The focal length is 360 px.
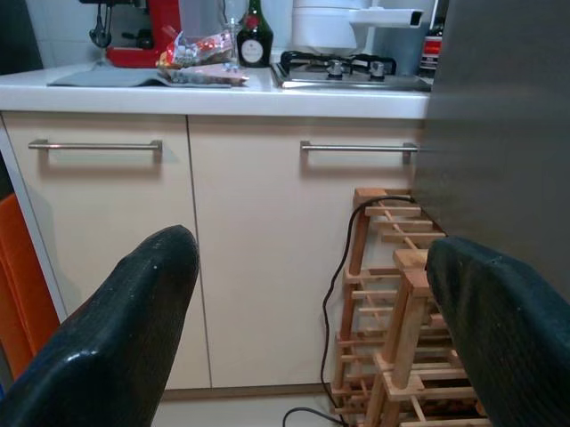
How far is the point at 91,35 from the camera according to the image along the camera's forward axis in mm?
848

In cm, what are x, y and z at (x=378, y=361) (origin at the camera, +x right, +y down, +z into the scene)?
(13.6, 21.6, 52.7)

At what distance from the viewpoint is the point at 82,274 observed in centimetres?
70.5

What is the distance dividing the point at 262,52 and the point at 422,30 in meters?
0.402

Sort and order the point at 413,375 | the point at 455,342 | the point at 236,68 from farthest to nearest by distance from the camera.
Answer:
the point at 236,68 → the point at 413,375 → the point at 455,342

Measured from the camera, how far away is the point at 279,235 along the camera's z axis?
0.690 metres

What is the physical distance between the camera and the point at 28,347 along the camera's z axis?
71.5cm

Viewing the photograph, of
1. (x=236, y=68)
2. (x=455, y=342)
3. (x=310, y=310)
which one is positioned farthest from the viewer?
(x=310, y=310)

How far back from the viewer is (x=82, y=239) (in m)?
0.670

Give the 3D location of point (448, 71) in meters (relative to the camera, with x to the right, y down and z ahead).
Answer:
(0.229, -0.201, 0.502)

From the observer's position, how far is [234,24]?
0.910 metres

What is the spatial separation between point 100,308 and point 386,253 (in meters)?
0.692

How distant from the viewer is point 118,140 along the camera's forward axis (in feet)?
1.949

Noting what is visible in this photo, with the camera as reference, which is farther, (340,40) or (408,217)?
(340,40)

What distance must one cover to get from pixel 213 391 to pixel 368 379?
15.20 inches

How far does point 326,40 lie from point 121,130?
504 mm

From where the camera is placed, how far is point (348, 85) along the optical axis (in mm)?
613

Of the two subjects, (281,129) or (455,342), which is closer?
(455,342)

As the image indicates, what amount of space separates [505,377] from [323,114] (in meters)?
0.549

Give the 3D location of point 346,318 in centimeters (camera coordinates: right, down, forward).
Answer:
(13.0, 22.1, 76.9)

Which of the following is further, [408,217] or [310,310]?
[310,310]

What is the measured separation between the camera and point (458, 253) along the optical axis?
0.087 metres

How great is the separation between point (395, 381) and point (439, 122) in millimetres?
371
